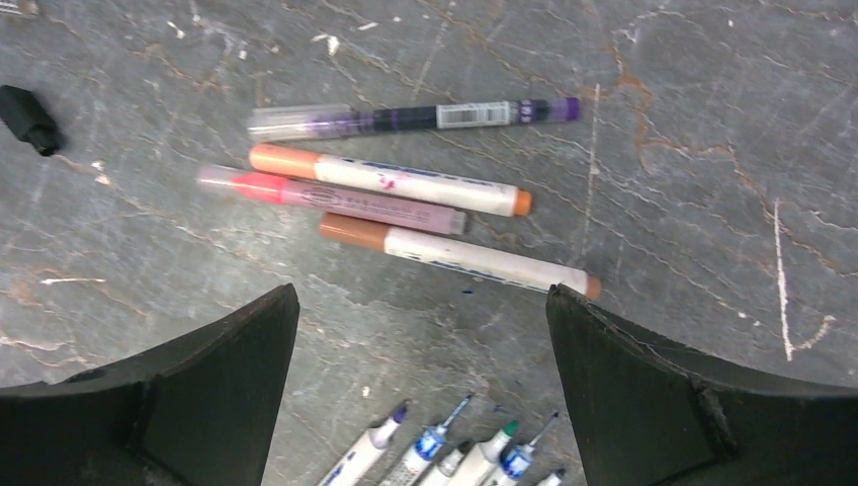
Measured from the fingertips, the black cap at (25, 116) is 203 mm away.
The pink highlighter pen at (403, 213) is located 49 mm from the end effector's fingertips.
